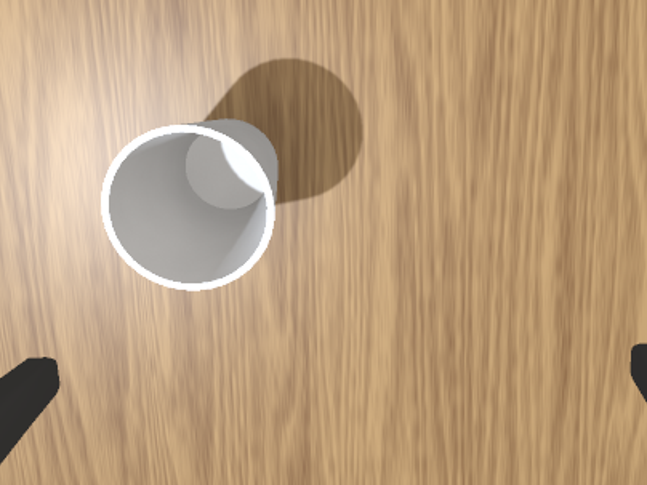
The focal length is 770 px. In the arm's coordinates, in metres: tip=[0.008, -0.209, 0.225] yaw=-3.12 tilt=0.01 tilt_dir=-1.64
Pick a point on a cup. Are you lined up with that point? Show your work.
Cup: at (192, 202)
Where the gripper would land: (378, 123)
Offset right in the image ~ -0.093 m
Offset up in the image ~ -0.036 m
Image right, in the arm's axes = (cos(yaw), sin(yaw)) = (cos(-3.12), sin(-3.12)) = (-1.000, -0.022)
Image up, in the arm's axes = (-sin(yaw), cos(yaw)) = (0.022, -1.000)
Move = offset right * image right + offset up * image up = -0.093 * (-1.000, -0.022) + (-0.036) * (0.022, -1.000) = (0.092, 0.038) m
New position = tip + move = (0.008, -0.209) + (0.092, 0.038) = (0.100, -0.171) m
Distance to move = sqrt(0.092**2 + 0.038**2) = 0.100 m
Lined up (within 0.02 m)? 0.100 >= 0.02, so no
